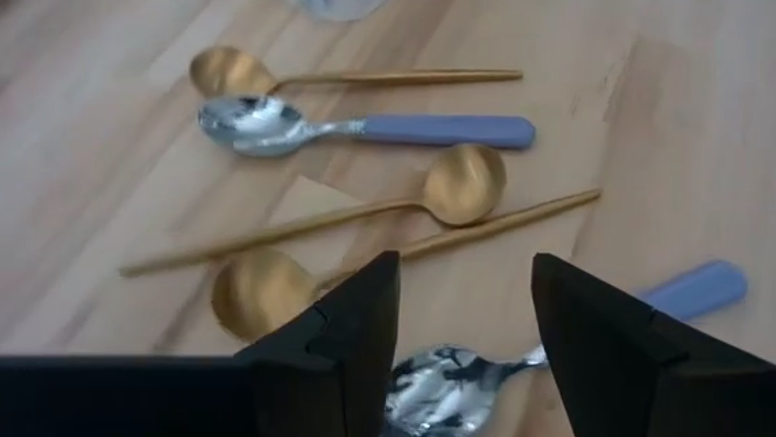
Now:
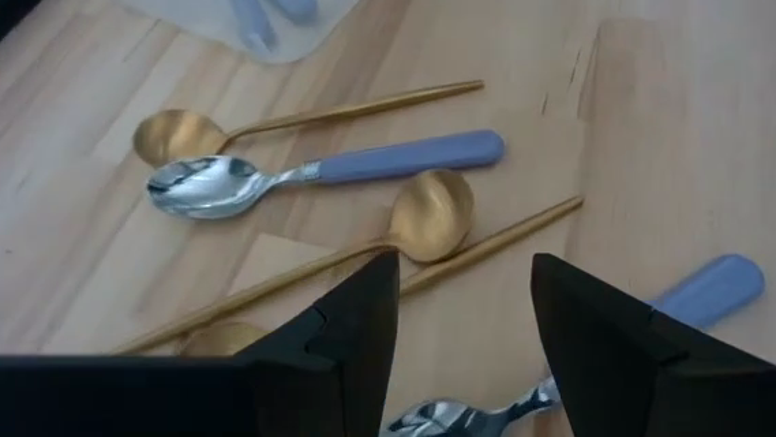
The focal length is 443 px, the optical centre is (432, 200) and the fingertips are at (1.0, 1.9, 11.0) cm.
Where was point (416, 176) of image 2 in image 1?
[454, 147]
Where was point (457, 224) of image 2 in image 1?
[489, 195]
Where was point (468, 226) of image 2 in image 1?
[497, 199]
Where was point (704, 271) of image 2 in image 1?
[695, 272]
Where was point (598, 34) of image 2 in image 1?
[632, 51]
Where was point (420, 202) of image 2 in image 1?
[457, 170]
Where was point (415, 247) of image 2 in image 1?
[444, 211]
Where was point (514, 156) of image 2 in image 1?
[543, 144]
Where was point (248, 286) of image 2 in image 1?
[285, 221]
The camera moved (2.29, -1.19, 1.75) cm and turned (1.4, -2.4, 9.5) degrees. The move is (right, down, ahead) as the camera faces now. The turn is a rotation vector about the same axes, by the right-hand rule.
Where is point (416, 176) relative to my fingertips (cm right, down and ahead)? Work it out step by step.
Same point in image 1: (454, 147)
Lens distortion: small
Without the rotation = (454, 147) rotated by (-1.4, 2.4, -9.5) degrees = (464, 153)
Parallax in x = 464 − 416 = 48 px
Pixels from centre = 464 − 432 = 32 px
Depth = (focal length × move right − pixels from centre × move ahead) / parallax = (443 × 2.29 − 32 × 1.75) / 48 = (1014.47 − 56) / 48 = 958.47 / 48 = 20.0 cm
Right of the camera = (x − centre x) × depth / focal length = (416 − 432) × 20.0 / 443 = -0.7 cm
Down from the camera = (y − centre y) × depth / focal length = (176 − 200) × 20.0 / 443 = -1.1 cm
Offset = (right, down, depth) − fingertips = (-0.7, -1.1, 20.0) − (1.0, 1.9, 11.0) = (-1.7, -3.0, 9.0) cm
Between the fingers? no
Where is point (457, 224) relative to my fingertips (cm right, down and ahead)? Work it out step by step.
Same point in image 1: (489, 195)
Lens distortion: small
Without the rotation = (489, 195) rotated by (-1.4, 2.4, -9.5) degrees = (507, 195)
Parallax in x = 507 − 457 = 50 px
Pixels from centre = 507 − 432 = 75 px
Depth = (focal length × move right − pixels from centre × move ahead) / parallax = (443 × 2.29 − 75 × 1.75) / 50 = (1014.47 − 131.25) / 50 = 883.22 / 50 = 17.7 cm
Right of the camera = (x − centre x) × depth / focal length = (457 − 432) × 17.7 / 443 = 1.0 cm
Down from the camera = (y − centre y) × depth / focal length = (224 − 200) × 17.7 / 443 = 1.0 cm
Offset = (right, down, depth) − fingertips = (1.0, 1.0, 17.7) − (1.0, 1.9, 11.0) = (0.0, -0.9, 6.7) cm
Between the fingers? no
